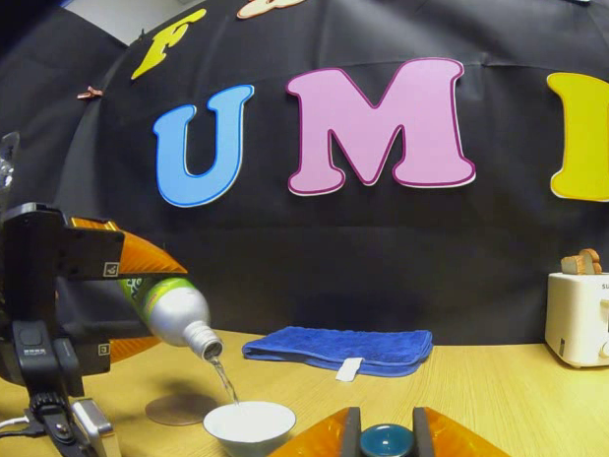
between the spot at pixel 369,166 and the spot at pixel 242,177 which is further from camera The spot at pixel 242,177
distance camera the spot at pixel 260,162 About 65.9 centimetres
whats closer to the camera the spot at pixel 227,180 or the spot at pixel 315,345 The spot at pixel 315,345
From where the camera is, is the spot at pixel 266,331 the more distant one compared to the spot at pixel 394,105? Yes
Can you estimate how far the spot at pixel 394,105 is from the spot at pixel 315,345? About 52.0 centimetres
